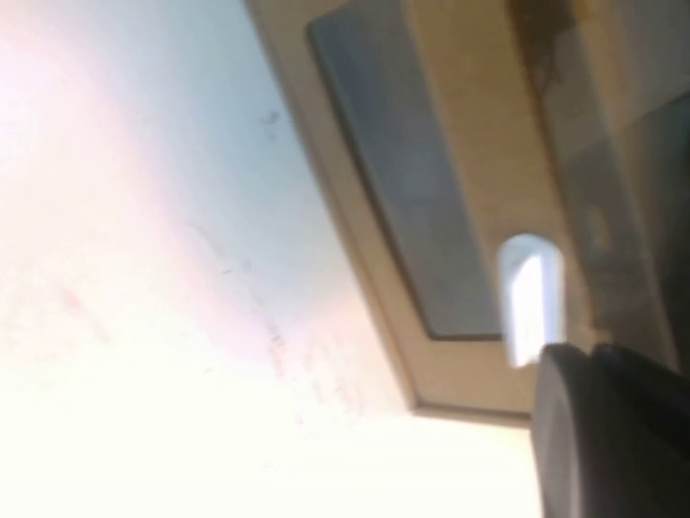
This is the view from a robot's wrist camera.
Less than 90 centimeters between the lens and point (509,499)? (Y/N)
Y

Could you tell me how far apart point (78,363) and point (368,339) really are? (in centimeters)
approx. 17.4 centimeters

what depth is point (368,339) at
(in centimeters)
approx. 38.6 centimeters

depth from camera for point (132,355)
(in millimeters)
approx. 279 millimeters

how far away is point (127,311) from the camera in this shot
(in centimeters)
approx. 27.9 centimeters

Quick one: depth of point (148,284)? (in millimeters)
approx. 287 millimeters

